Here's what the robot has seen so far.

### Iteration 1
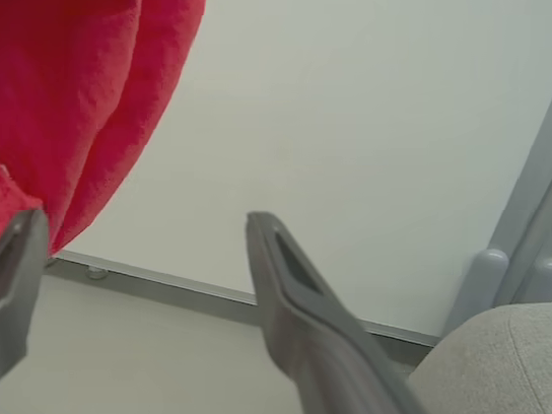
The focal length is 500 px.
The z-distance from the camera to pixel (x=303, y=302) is 85mm.
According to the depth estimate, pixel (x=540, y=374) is 396mm from the camera.

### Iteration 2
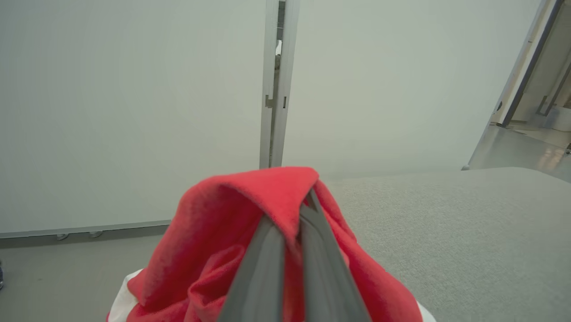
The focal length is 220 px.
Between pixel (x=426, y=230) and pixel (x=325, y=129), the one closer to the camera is pixel (x=426, y=230).
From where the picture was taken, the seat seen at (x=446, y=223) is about 417mm away.
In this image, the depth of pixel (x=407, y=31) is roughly 655mm.
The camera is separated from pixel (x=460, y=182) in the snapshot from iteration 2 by 530mm.
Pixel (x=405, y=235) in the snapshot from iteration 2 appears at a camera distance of 377mm.
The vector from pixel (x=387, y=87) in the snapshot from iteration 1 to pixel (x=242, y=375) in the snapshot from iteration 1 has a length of 466mm.
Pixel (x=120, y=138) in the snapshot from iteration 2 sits 614mm from the camera.
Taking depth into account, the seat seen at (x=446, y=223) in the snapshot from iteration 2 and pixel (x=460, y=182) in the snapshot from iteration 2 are 182mm apart.
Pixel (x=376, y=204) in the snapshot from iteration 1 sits 739mm from the camera.
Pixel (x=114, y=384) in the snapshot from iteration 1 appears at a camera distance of 710mm.
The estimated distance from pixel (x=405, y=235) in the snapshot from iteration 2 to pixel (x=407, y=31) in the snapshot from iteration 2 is 643mm.
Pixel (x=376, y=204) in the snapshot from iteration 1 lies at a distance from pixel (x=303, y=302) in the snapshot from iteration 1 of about 666mm.
